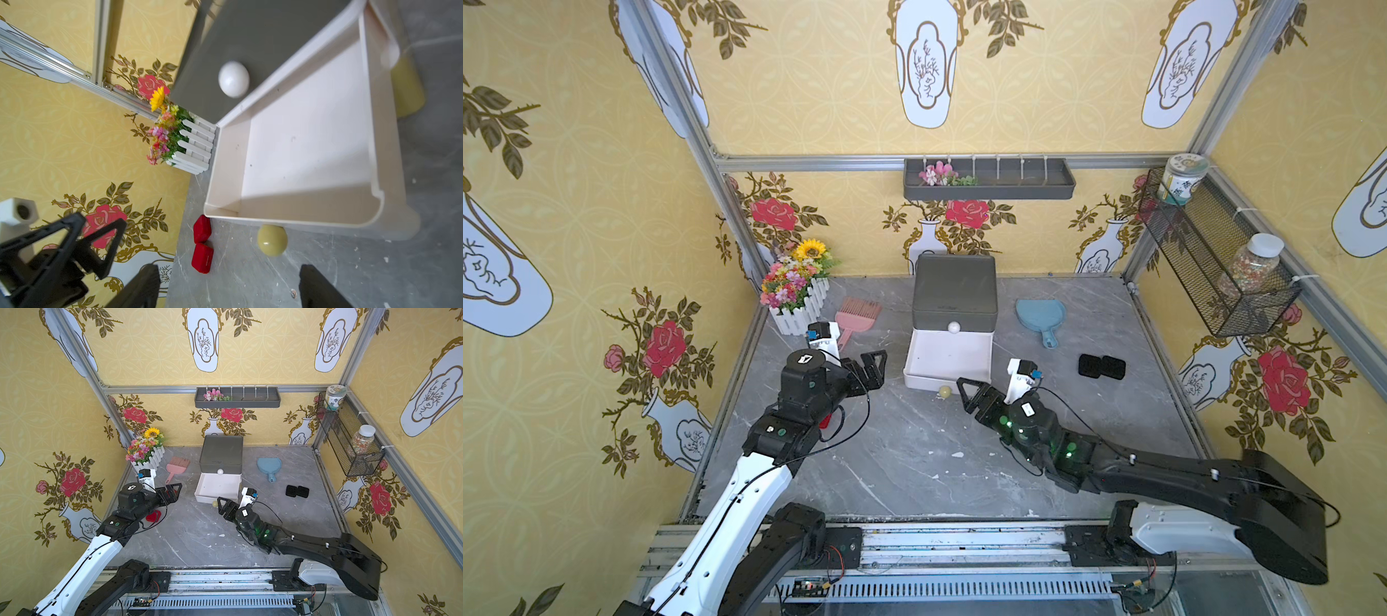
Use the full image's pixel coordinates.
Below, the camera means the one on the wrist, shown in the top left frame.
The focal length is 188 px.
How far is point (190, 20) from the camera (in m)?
0.50
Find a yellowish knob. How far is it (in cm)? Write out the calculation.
Pixel: (272, 241)
Edge pixels: (257, 239), (288, 241)
Apparent size = sqrt((288 - 257)**2 + (241 - 239)**2) = 31 px
Real size ~ 2.8 cm
Depth = focal length * real size / apparent size = 188 * 2.8 / 31 = 17.0 cm
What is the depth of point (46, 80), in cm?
62.3
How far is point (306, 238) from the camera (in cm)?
25.6
